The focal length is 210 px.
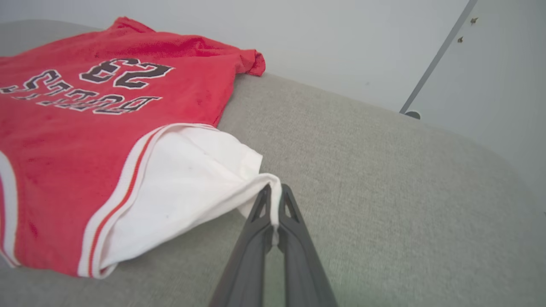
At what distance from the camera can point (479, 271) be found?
16.7cm

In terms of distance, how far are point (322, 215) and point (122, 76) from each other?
0.292m

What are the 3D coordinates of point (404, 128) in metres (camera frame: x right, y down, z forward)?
(0.181, -0.056, 0.289)

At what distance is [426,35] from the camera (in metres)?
0.387

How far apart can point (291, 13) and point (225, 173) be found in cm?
45.3

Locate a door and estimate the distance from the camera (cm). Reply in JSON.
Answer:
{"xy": [490, 85], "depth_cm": 44.6}

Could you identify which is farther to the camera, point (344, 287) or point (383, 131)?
point (383, 131)

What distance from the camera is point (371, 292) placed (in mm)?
146

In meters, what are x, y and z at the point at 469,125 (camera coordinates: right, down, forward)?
(0.494, -0.113, 0.518)

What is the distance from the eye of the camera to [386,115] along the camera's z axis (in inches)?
12.17

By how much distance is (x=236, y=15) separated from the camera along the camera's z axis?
1.561 ft

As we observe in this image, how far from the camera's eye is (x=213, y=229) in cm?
15.9

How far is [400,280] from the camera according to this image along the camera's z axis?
0.505ft

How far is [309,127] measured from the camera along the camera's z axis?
0.252 meters

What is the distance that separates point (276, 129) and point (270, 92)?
0.087m

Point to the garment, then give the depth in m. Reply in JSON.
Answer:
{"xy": [128, 128], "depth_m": 0.191}

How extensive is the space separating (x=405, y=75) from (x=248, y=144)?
0.424 meters

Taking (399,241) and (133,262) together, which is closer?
(133,262)

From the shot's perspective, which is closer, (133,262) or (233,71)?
(133,262)
